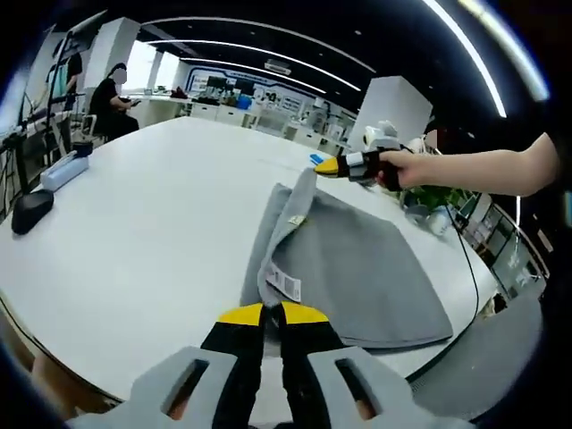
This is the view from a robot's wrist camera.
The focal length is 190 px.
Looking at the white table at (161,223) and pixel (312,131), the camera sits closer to the white table at (161,223).
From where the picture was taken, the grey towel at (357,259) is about 0.270m away.
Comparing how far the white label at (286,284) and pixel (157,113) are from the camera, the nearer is the white label at (286,284).
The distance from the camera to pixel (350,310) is 0.186m.
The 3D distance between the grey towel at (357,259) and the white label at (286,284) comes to 0.141m.
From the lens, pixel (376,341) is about 0.155m away.
